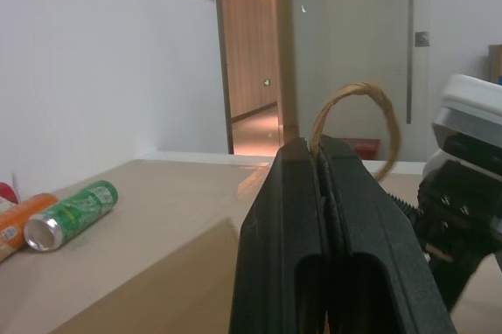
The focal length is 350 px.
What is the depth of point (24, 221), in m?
0.474
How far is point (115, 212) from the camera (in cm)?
58.8
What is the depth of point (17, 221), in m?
0.468
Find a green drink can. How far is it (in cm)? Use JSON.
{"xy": [51, 227], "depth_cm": 46.0}
